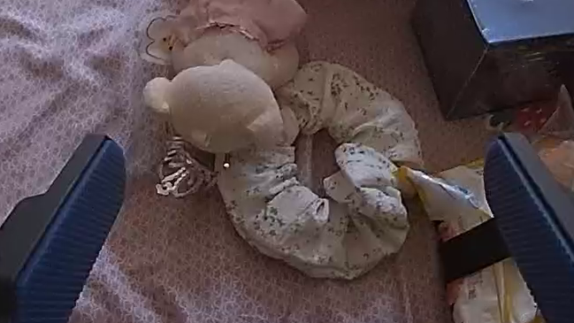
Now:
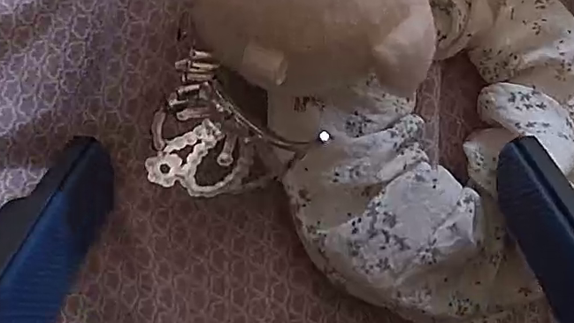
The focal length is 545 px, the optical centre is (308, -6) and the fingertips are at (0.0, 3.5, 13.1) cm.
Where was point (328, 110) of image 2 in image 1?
[247, 163]
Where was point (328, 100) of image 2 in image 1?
[245, 159]
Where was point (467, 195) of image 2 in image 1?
[317, 200]
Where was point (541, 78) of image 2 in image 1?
[366, 138]
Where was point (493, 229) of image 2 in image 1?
[338, 218]
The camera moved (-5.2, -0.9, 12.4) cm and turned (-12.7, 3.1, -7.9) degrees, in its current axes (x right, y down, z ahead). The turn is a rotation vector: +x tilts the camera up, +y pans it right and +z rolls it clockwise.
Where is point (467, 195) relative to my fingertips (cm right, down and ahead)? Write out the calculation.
Match in image 1: (317, 200)
Lens distortion: significant, but it mostly cancels in the depth
Without the rotation = (317, 200) rotated by (12.7, -3.1, 7.9) degrees = (269, 69)
Shift in x = 269 - 467 = -198 px
Pixels from centre = 269 - 308 = -39 px
Depth = (focal length * move right - pixels from centre * move ahead) / shift = (545 * (-5.2) - (-39) * 12.4) / (-198) = (-2834 - (-483.6)) / (-198) = -2350.4 / (-198) = 11.9 cm
Right of the camera ~ 3.8 cm
Down from the camera ~ 4.7 cm
Offset = (right, down, depth) - fingertips = (3.8, 4.7, 11.9) - (0.0, 3.5, 13.1) = (3.8, 1.2, -1.2) cm
Would closing now pinch that exact spot? maybe
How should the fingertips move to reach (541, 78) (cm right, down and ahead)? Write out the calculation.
Match in image 1: (366, 138)
Lens distortion: significant, but it mostly cancels in the depth
Without the rotation = (366, 138) rotated by (12.7, -3.1, 7.9) degrees = (323, 18)
Shift in x = 323 - 541 = -218 px
Pixels from centre = 323 - 308 = 15 px
Depth = (focal length * move right - pixels from centre * move ahead) / shift = (545 * (-5.2) - 15 * 12.4) / (-218) = (-2834 - 186) / (-218) = -3020 / (-218) = 13.9 cm
Right of the camera ~ 6.4 cm
Down from the camera ~ 2.3 cm
Offset = (right, down, depth) - fingertips = (6.4, 2.3, 13.9) - (0.0, 3.5, 13.1) = (6.4, -1.2, 0.8) cm
Would closing now pinch that exact spot? no
